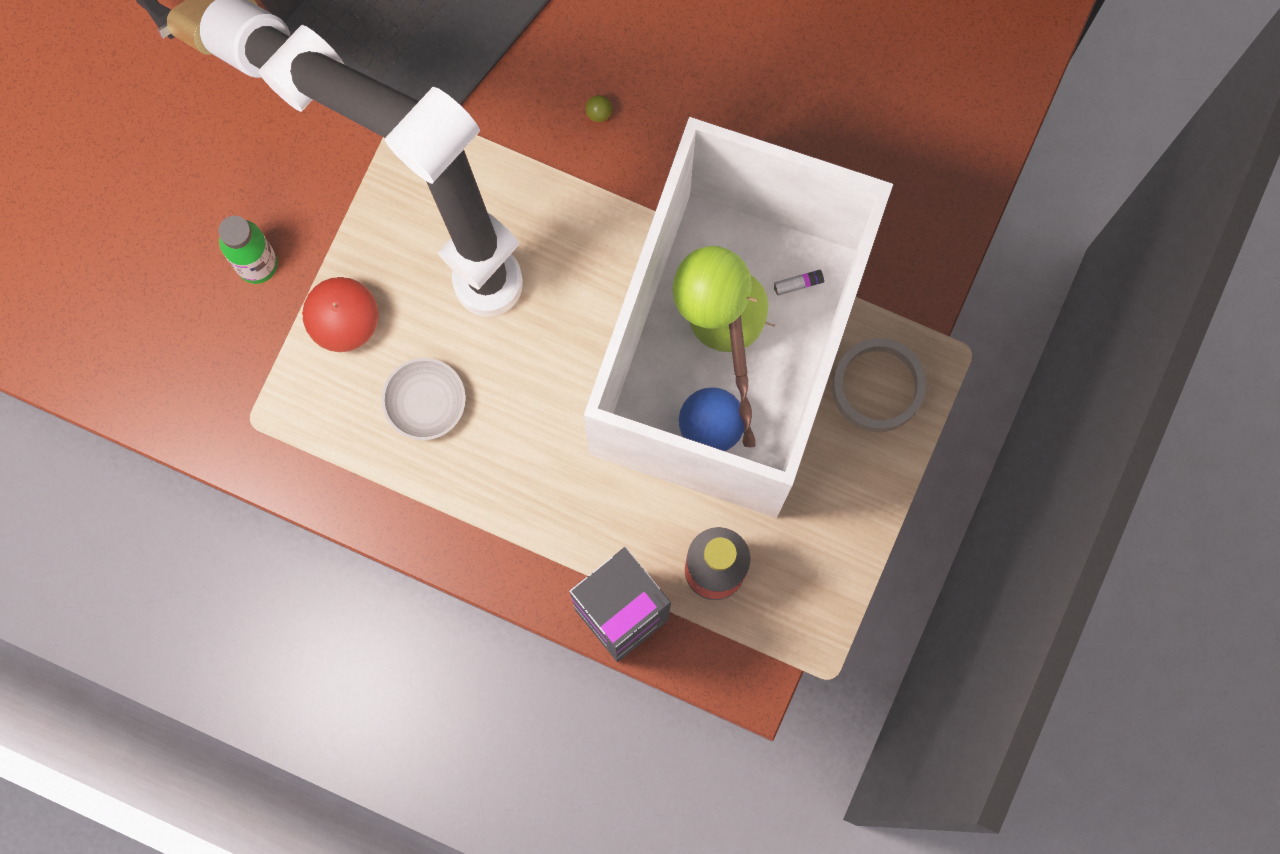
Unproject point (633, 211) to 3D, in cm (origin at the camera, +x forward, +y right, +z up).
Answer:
(222.0, -0.7, 22.3)

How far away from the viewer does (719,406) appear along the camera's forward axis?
2.115 metres

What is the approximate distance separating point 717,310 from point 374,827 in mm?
939

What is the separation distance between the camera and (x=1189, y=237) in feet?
6.909

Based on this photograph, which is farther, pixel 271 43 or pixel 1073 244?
pixel 1073 244

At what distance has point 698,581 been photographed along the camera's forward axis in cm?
205.3

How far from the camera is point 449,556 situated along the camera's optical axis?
215.9cm

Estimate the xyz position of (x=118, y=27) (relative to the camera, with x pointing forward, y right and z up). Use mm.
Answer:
(2257, -548, 420)

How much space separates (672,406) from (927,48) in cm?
46.9

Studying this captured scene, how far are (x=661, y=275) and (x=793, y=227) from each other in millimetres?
145

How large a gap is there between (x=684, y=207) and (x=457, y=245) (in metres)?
0.297

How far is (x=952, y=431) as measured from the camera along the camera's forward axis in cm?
308.1

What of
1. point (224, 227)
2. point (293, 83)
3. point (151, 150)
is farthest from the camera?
point (151, 150)

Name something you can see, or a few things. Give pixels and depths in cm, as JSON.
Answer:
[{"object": "box", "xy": [621, 604], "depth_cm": 195.1}, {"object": "ball", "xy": [711, 418], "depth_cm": 211.1}]

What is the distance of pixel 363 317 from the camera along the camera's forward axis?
2.138 meters

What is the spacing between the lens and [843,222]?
2.132m

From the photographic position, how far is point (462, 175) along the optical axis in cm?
182.6
